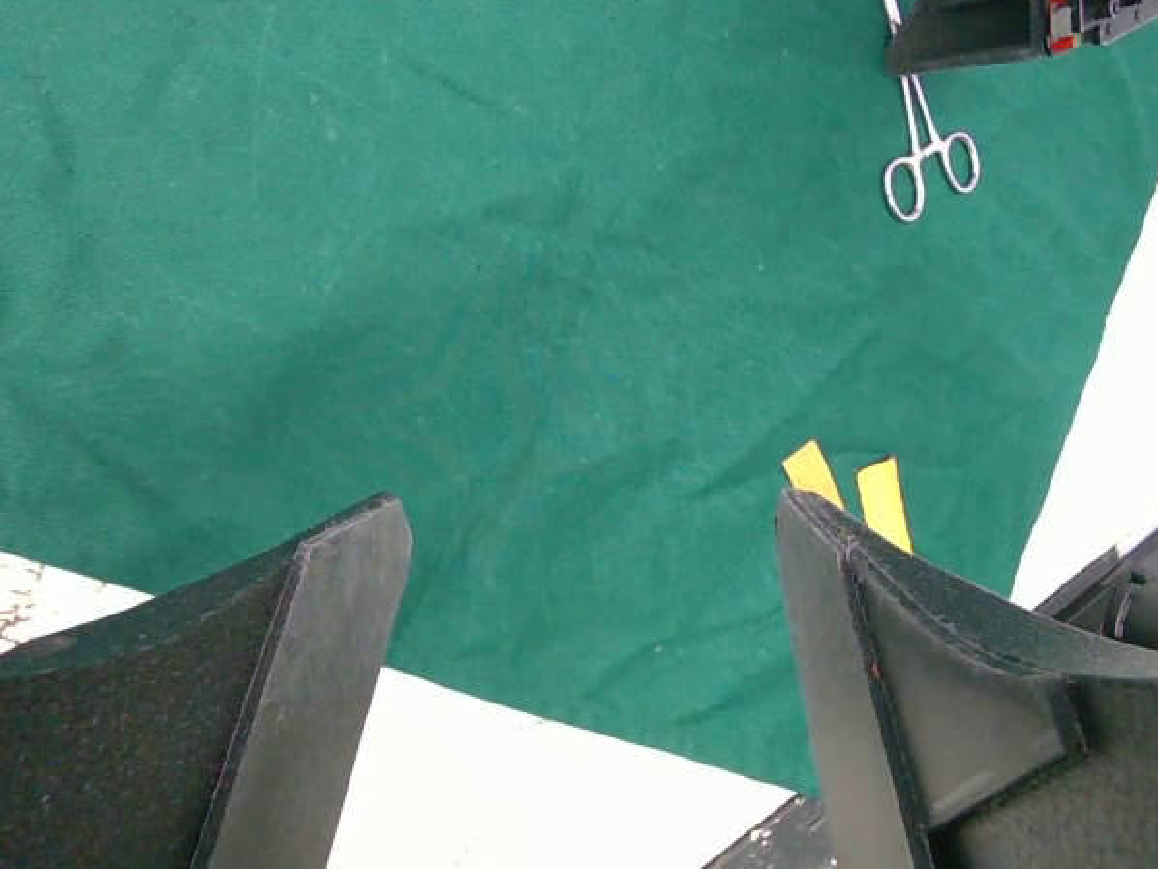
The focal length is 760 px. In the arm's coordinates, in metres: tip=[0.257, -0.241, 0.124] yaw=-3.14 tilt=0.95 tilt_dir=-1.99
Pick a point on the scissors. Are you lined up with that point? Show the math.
Scissors: pixel (940, 148)
Where the gripper would land if lowered vertically: (433, 461)
Offset right in the image ≈ 0.239 m
Offset up in the image ≈ 0.135 m
Image right, in the arm's axes = (cos(yaw), sin(yaw)) = (cos(-3.14), sin(-3.14)) = (-1.000, -0.002)
Image up, in the arm's axes = (-sin(yaw), cos(yaw)) = (0.002, -1.000)
Move = offset right × image right + offset up × image up = 0.239 × (-1.000, -0.002) + 0.135 × (0.002, -1.000) = (-0.239, -0.135) m
Target = tip + move = (0.257, -0.241) + (-0.239, -0.135) = (0.018, -0.376) m
Length of the move = √((-0.239)² + (-0.135)²) = 0.274 m
Lined up (within 0.02 m)? 0.274 ≥ 0.02, so no
